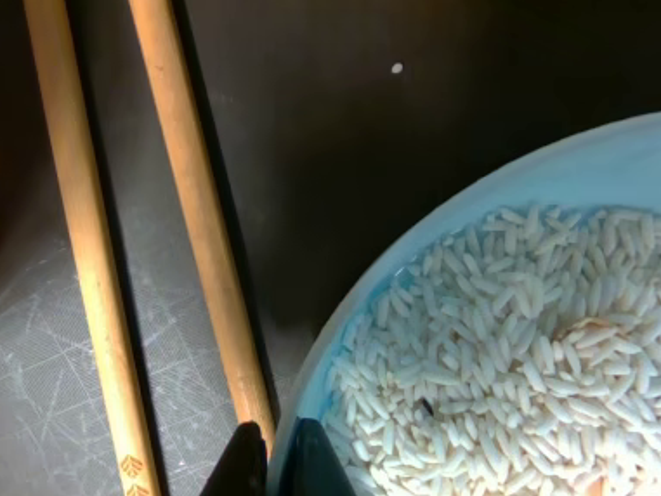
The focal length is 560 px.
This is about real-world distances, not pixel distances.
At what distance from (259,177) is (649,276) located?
3.07 inches

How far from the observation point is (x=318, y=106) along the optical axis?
0.112 meters

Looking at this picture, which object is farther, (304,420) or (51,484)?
(51,484)

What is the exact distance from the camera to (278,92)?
11.1cm

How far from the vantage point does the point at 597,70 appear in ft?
0.375

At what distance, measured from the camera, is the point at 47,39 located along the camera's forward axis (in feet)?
0.338

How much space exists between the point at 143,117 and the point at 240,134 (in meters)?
0.020

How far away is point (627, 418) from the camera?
113 millimetres

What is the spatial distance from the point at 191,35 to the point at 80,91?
0.025 metres

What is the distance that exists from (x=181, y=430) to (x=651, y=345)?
0.321 feet

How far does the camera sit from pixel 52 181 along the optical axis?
0.361ft

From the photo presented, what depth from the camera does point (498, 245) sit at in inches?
4.40

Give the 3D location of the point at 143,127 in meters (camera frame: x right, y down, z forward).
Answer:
(-0.037, -0.024, 0.110)

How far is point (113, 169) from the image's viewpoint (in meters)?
0.111

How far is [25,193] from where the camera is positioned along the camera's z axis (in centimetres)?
11.0

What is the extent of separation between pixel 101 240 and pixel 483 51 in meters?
0.084

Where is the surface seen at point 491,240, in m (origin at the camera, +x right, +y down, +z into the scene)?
(0.030, -0.001, 0.112)

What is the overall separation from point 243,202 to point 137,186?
0.072 feet

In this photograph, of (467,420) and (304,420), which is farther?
(467,420)

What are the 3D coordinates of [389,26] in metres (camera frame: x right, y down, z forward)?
(0.011, -0.042, 0.110)
